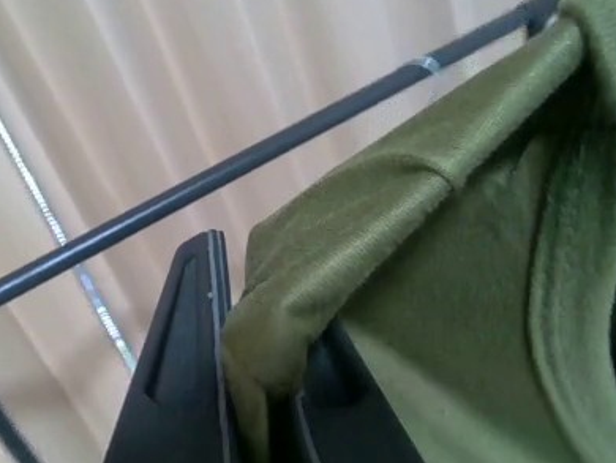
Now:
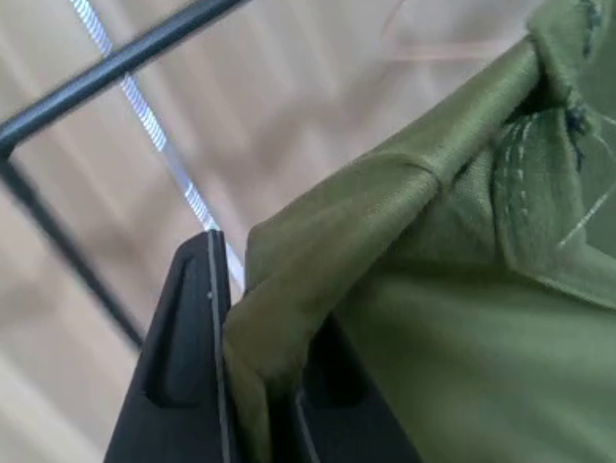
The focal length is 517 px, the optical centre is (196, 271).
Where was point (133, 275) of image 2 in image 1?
[60, 432]
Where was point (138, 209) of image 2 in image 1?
[69, 362]
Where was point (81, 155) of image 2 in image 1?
[18, 312]
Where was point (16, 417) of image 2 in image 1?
out of view
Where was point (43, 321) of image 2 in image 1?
out of view
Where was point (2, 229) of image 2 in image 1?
out of view
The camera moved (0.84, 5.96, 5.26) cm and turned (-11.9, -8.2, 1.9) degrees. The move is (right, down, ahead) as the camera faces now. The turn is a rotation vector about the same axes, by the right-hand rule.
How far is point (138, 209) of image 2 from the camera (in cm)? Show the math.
Match in image 1: (69, 362)
Lens distortion: small
Corrected for the turn = (69, 362) rotated by (11.9, 8.2, -1.9) degrees = (148, 255)
Disparity in y = 255 - 209 = 46 px
Pixels from centre = 255 - 271 = -16 px
Depth = (focal length * move down - pixels from centre * move ahead) / disparity = (517 * 5.96 - (-16) * 5.26) / 46 = (3081.32 - (-84.16)) / 46 = 3165.48 / 46 = 68.8 cm
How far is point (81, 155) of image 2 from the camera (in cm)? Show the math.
Match in image 1: (18, 312)
Lens distortion: small
Corrected for the turn = (18, 312) rotated by (11.9, 8.2, -1.9) degrees = (97, 209)
Disparity in y = 209 - 155 = 54 px
Pixels from centre = 209 - 271 = -62 px
Depth = (focal length * move down - pixels from centre * move ahead) / disparity = (517 * 5.96 - (-62) * 5.26) / 54 = (3081.32 - (-326.12)) / 54 = 3407.44 / 54 = 63.1 cm
